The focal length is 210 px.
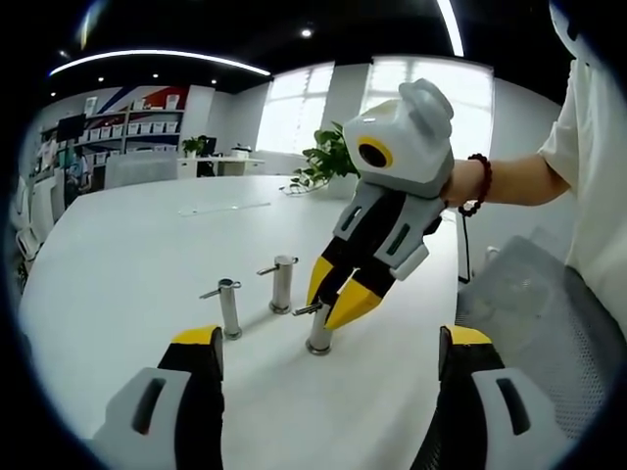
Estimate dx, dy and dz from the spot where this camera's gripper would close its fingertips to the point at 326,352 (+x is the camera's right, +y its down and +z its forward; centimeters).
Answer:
(-0.4, 5.2, 6.6)

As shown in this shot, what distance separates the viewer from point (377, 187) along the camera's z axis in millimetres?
177

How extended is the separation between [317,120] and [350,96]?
0.711 metres

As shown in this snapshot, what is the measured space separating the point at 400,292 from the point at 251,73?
17.849 ft

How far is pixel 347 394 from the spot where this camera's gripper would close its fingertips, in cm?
7.8

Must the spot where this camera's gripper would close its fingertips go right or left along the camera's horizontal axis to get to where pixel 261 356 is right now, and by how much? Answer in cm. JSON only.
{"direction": "left", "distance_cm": 6.4}

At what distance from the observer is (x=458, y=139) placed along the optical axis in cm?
187.6

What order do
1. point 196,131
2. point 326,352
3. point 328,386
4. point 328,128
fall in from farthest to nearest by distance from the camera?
point 196,131 > point 328,128 > point 326,352 > point 328,386

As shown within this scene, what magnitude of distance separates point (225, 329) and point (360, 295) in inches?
5.20

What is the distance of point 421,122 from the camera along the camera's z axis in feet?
0.363

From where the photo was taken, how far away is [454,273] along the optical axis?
0.413 meters

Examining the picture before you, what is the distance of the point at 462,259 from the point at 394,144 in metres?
2.573

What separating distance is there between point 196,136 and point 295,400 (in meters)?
5.727

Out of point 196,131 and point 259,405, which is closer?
point 259,405

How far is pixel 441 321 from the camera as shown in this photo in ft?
0.816

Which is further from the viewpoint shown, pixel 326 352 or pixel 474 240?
pixel 474 240

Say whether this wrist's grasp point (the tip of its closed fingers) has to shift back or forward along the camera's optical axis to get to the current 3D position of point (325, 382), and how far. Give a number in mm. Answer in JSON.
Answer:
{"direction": "forward", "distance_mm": 33}

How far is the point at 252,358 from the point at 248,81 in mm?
5769

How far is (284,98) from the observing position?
3.357 m

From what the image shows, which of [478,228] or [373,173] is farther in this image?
[478,228]

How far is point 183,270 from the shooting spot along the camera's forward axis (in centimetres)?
24.1

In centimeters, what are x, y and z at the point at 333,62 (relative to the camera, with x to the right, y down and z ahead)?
(9.9, -298.0, 254.8)

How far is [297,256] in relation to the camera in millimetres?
358

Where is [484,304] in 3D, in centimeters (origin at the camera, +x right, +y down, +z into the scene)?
(24.5, 10.2, 24.5)

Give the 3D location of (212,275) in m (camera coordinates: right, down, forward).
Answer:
(-0.159, 0.050, 0.250)

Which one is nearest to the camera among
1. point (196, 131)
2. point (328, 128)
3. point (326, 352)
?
point (326, 352)

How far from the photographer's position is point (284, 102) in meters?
3.368
